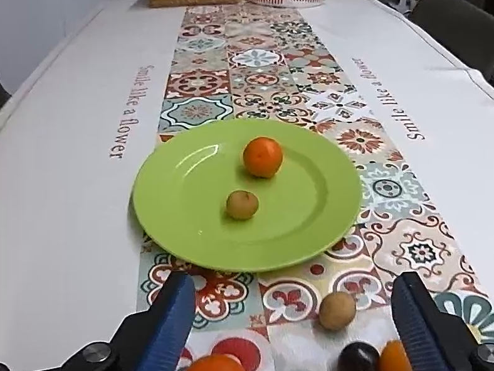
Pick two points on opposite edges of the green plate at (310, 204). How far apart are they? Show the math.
Physical span ~ 21.7 cm
Opposite edges: (132, 195), (360, 195)
Span in pixels = 360 - 132 = 228 px
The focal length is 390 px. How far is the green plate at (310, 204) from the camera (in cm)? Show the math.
Depth = focal length * physical span / span in pixels = 390 * 21.7 / 228 = 37.1 cm
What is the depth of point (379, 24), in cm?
90.5
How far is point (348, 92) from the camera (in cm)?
57.9
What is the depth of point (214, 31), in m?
0.781
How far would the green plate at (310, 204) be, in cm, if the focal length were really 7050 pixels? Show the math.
Depth = focal length * physical span / span in pixels = 7050 * 21.7 / 228 = 671.0 cm
